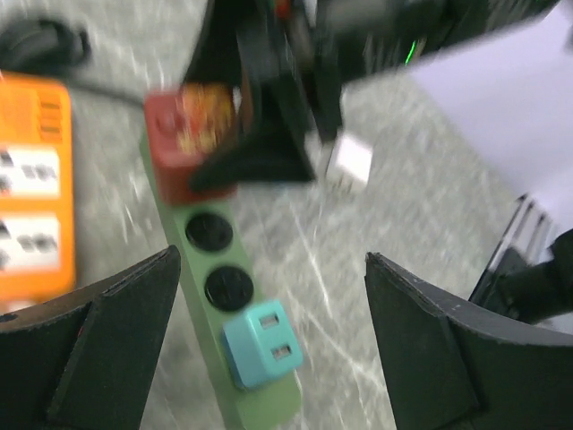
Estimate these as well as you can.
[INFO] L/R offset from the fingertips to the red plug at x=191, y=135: Left 5.1cm
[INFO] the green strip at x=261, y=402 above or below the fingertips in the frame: Below
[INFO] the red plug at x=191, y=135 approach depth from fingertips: 8.6cm
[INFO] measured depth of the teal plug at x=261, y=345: 19.1cm
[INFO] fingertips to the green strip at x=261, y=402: 12.5cm
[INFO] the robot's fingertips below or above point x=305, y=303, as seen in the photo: Above
